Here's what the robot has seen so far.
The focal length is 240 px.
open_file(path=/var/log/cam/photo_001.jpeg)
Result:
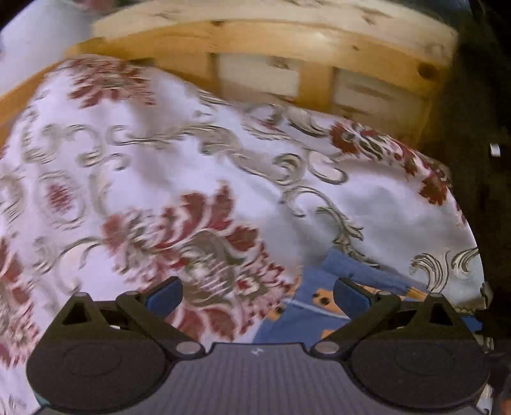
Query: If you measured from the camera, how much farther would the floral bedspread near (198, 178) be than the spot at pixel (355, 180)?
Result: Around 4.0 cm deeper.
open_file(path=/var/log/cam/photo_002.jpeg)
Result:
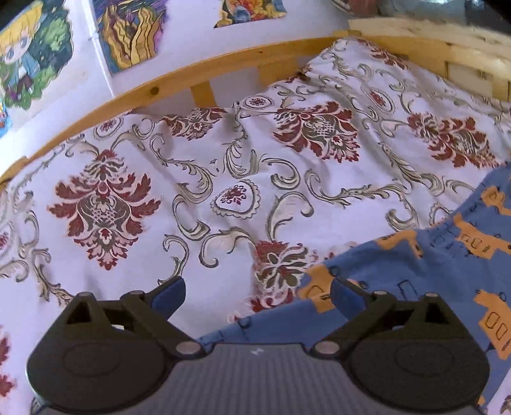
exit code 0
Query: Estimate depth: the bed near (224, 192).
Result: 32.8 cm or so.
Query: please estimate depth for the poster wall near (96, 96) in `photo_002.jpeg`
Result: Approximately 42.5 cm.
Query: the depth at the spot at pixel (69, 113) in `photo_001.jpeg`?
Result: It's 21.5 cm away.
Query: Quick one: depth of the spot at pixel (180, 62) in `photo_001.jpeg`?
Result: 31.8 cm.
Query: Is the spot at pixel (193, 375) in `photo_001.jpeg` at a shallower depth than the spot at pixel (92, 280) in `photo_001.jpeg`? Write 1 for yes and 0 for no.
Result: 1
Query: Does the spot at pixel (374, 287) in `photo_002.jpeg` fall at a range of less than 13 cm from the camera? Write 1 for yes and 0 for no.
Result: 0
